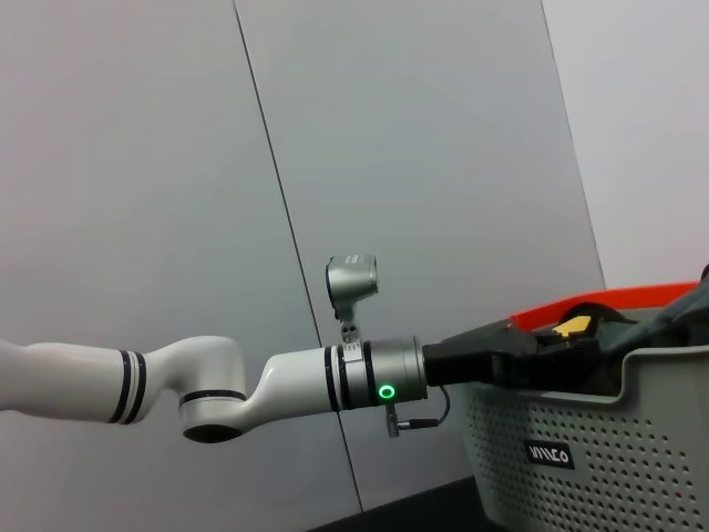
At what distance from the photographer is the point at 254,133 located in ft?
2.726

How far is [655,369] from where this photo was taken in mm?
464

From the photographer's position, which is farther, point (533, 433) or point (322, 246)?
point (322, 246)

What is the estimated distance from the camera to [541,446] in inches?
23.27

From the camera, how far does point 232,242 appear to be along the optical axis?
0.823 meters

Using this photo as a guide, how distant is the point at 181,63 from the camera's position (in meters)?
0.811

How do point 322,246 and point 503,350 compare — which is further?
point 322,246

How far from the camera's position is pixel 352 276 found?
0.593m

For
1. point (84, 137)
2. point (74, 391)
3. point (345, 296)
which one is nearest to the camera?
point (74, 391)

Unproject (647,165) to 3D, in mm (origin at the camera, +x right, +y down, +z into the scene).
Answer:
(340, -122, 806)

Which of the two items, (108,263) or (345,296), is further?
(108,263)

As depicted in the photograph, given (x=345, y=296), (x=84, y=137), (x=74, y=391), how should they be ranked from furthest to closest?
(x=84, y=137) > (x=345, y=296) > (x=74, y=391)

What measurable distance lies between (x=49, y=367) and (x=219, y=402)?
5.43 inches

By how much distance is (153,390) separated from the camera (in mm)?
552

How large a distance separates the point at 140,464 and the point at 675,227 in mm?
683

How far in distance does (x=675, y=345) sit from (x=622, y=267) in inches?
16.60

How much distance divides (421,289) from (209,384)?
1.241ft

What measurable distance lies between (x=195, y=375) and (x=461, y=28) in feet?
1.960

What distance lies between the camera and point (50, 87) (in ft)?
2.544

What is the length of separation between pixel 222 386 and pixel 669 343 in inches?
14.16

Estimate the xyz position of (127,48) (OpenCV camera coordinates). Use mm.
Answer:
(-275, -259, 796)

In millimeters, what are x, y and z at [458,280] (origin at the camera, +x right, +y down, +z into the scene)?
(129, 17, 896)

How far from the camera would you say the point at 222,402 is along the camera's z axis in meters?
0.573
